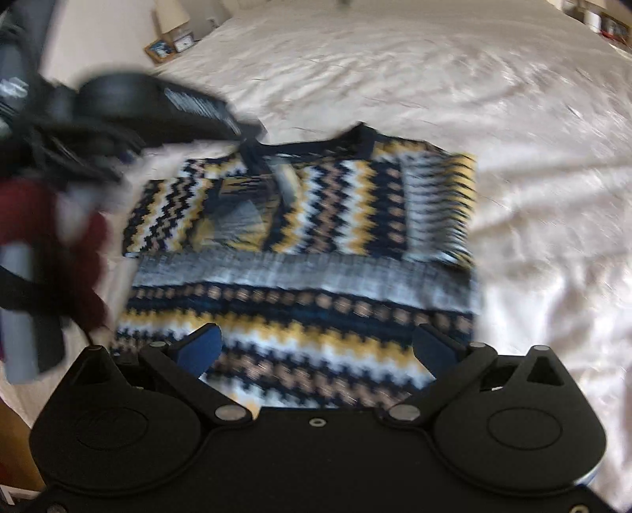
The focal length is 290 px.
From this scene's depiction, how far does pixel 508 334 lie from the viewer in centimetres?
19.9

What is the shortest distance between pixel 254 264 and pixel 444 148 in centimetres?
25.8

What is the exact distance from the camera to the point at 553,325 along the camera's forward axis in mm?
188

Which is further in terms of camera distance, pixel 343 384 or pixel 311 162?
pixel 311 162

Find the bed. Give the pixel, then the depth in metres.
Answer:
(434, 79), 0.411 metres

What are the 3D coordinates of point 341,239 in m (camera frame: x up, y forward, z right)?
(0.016, 0.276, 0.020)

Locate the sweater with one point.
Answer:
[339,205]

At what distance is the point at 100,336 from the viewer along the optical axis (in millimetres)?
300

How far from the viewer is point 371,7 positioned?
74.7cm

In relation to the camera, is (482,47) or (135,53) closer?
(482,47)

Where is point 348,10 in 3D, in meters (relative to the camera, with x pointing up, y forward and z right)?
(0.875, 0.769, 0.105)

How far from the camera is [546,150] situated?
276 millimetres

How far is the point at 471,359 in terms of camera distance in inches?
3.02

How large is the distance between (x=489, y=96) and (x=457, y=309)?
0.366m

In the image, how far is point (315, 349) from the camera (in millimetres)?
230

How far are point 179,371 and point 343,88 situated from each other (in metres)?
0.496

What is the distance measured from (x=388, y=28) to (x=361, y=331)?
0.792 m

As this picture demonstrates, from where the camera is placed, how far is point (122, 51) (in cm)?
111.9
